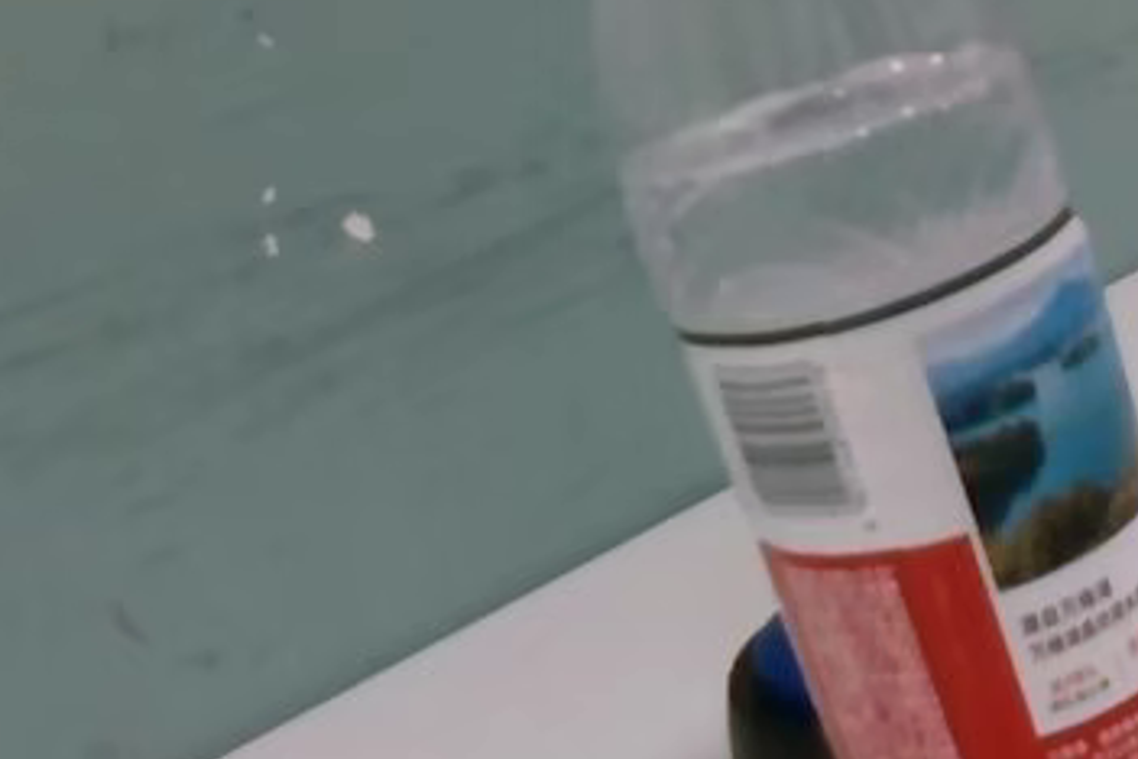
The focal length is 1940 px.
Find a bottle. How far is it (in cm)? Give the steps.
Position in the image: (860, 244)
Edge pixels: (688, 363), (1080, 225)
Span in the image = sqrt((1080 - 688)^2 + (363 - 225)^2) = 416 px
Real span: about 6.1 cm
Distance = focal length * real span / span in the image = 1940 * 6.1 / 416 = 28.4 cm
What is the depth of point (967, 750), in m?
0.300
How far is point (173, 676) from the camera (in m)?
0.554
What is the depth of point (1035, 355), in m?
0.283
